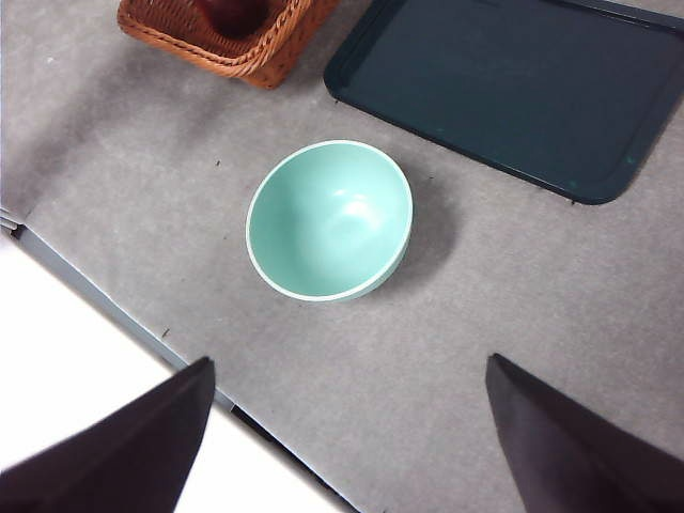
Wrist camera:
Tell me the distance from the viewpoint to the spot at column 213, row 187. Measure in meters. Approx. 0.437 m
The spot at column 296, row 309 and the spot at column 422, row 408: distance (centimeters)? Approx. 12.0 cm
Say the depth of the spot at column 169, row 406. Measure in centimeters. Approx. 9.6 cm
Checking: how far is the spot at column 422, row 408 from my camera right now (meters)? Approx. 0.322 m
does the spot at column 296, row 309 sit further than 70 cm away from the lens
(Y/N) N
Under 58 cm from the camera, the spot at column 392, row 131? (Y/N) Y
